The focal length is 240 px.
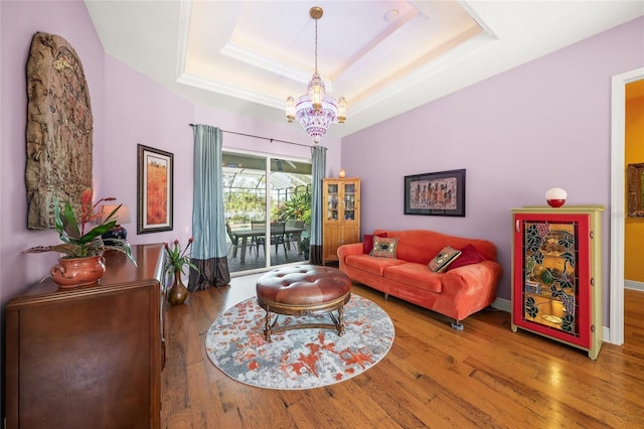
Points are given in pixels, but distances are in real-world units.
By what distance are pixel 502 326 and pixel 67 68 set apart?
14.3ft

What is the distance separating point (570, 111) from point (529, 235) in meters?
1.40

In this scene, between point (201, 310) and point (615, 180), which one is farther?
point (201, 310)

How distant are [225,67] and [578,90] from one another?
4138mm

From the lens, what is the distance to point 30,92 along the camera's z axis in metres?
1.21

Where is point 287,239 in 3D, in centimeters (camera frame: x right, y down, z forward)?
(-78, 55, 539)

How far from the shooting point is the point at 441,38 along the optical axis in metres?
2.87

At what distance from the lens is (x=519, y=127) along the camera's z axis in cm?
289

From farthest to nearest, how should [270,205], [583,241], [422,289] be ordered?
[270,205]
[422,289]
[583,241]

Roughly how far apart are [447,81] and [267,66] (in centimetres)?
244

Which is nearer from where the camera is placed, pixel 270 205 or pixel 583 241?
pixel 583 241

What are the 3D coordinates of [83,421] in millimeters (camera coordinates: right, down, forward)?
(-1084, 938, 1089)

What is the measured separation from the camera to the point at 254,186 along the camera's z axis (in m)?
4.70

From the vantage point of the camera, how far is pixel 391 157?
14.6 feet

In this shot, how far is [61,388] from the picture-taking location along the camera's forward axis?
1048 millimetres

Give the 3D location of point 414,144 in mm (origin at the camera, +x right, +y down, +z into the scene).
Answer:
(1555, -1181, 4055)

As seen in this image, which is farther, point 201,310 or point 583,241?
point 201,310

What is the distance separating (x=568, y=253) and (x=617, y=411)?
1.21 meters

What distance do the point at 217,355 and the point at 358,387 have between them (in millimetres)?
1235

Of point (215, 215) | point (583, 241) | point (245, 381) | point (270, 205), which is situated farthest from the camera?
point (270, 205)

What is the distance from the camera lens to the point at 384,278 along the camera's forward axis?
3.36 m

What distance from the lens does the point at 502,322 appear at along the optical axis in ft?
8.96

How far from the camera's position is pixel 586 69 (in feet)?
7.98
